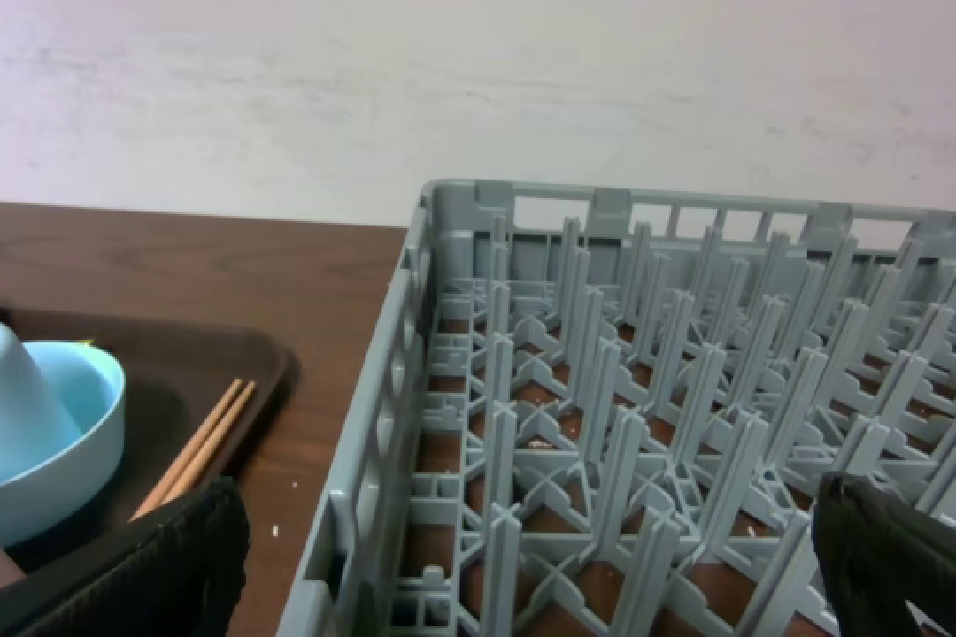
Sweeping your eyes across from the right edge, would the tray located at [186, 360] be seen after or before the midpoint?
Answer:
After.
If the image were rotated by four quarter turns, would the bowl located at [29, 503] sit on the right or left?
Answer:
Left.
